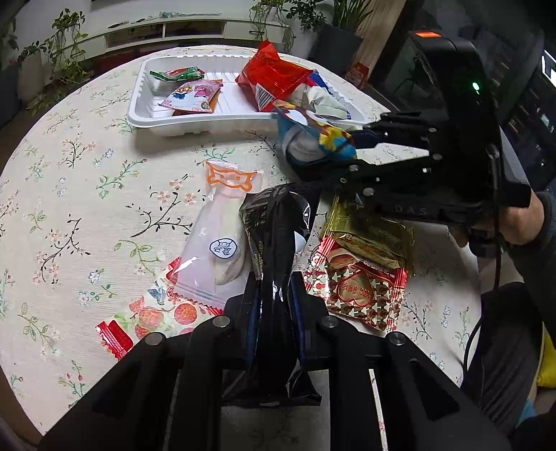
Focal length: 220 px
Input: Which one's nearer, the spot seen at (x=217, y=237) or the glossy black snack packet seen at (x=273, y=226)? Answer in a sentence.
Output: Weighing the spot seen at (x=217, y=237) against the glossy black snack packet seen at (x=273, y=226) for camera distance, the nearer is the glossy black snack packet.
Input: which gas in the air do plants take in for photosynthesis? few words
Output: carbon dioxide
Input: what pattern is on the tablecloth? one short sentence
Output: It has a print of small flowers and leafy sprigs.
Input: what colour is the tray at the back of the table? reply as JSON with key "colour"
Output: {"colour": "white"}
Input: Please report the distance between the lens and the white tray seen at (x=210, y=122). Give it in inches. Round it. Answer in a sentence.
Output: The estimated depth of the white tray seen at (x=210, y=122) from the camera is 7 in.
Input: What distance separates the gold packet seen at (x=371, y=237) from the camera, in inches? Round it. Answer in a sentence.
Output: The depth at the gold packet seen at (x=371, y=237) is 6 in.
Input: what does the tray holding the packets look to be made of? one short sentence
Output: It looks like it's made of plastic.
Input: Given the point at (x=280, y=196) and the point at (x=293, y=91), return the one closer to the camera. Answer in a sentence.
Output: Of the point at (x=280, y=196) and the point at (x=293, y=91), the lower depth value goes to the point at (x=280, y=196).
